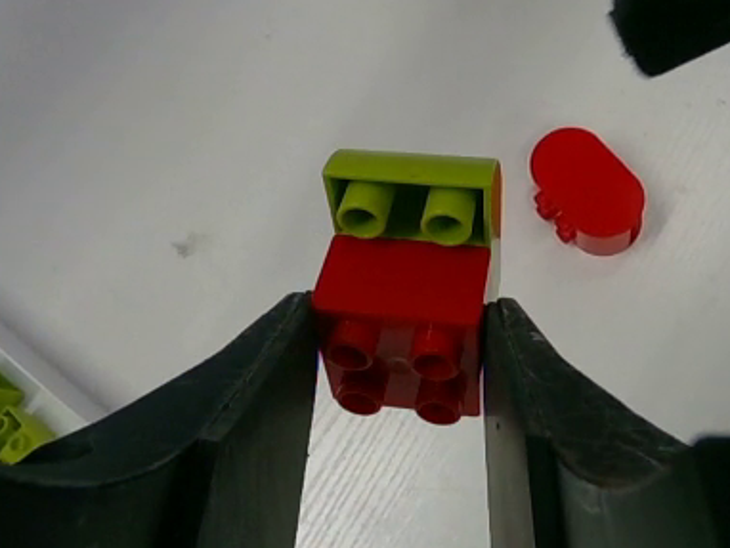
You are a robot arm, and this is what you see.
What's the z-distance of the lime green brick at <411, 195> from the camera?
Around 142 mm

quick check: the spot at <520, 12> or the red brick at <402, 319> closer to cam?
The red brick at <402, 319>

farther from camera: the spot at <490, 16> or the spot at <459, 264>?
The spot at <490, 16>

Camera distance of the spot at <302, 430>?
Around 129 mm

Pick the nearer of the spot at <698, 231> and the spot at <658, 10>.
The spot at <658, 10>

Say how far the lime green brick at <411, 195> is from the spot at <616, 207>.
Around 227 mm

